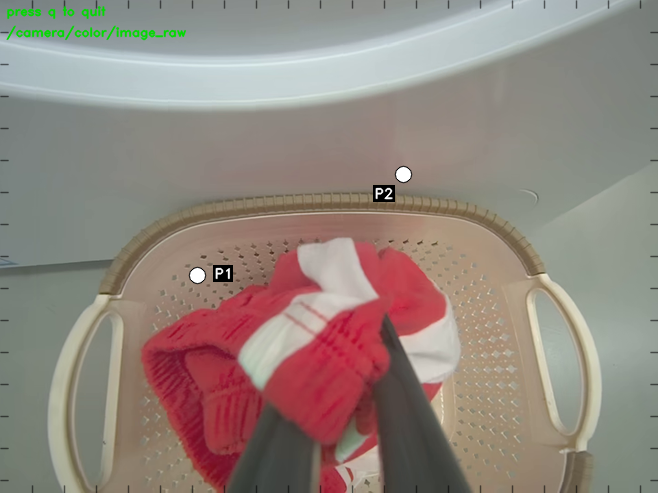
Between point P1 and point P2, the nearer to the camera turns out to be point P2.
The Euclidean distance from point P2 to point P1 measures 16.3 centimetres.
